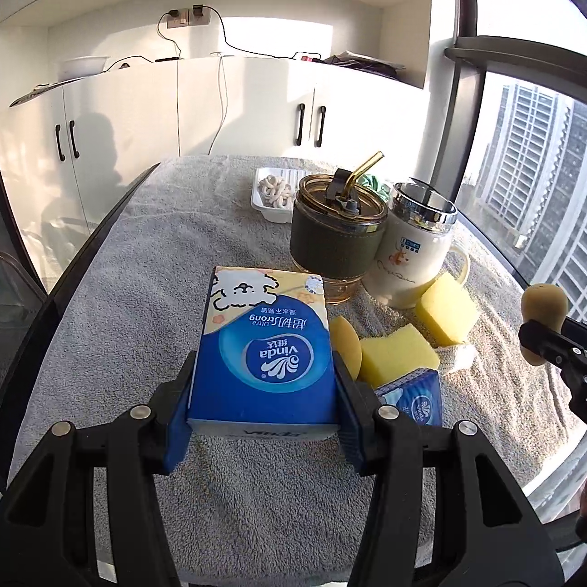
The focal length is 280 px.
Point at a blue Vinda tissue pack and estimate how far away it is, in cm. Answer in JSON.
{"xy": [263, 370], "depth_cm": 9.3}
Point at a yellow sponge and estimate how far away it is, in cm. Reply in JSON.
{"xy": [392, 356], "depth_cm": 20.9}
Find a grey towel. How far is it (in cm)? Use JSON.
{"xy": [253, 512], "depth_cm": 13.8}
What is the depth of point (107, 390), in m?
0.196
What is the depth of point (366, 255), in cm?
24.2
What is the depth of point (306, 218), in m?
0.231
